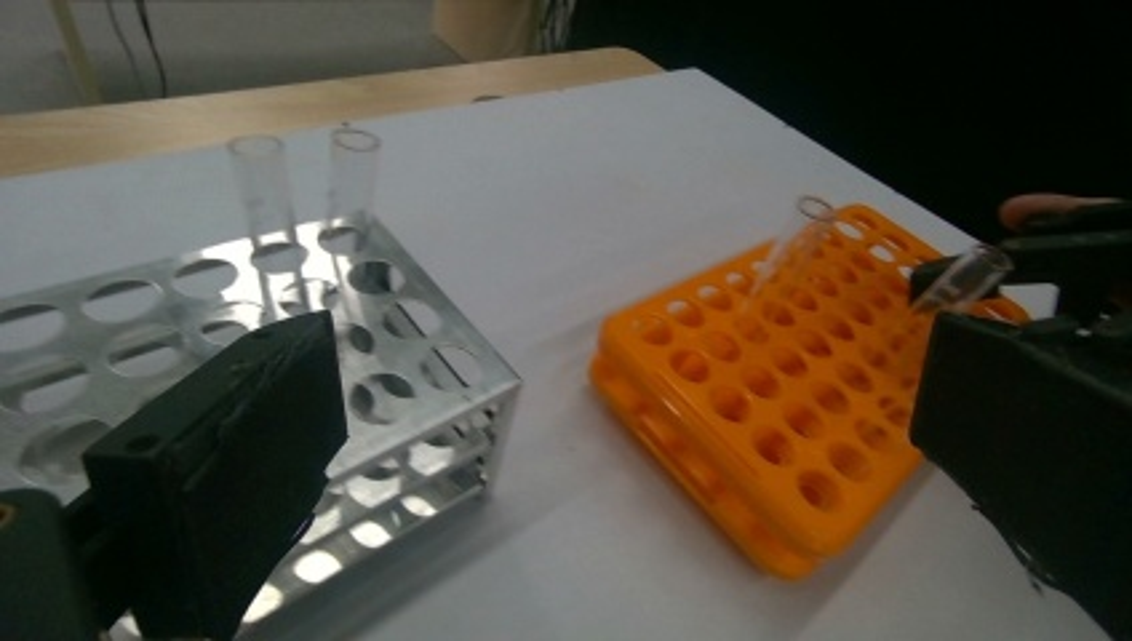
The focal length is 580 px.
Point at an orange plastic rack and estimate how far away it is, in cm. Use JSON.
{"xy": [756, 383], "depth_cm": 25.0}
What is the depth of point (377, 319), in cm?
18.8
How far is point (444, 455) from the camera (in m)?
0.19
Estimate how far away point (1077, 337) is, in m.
0.20
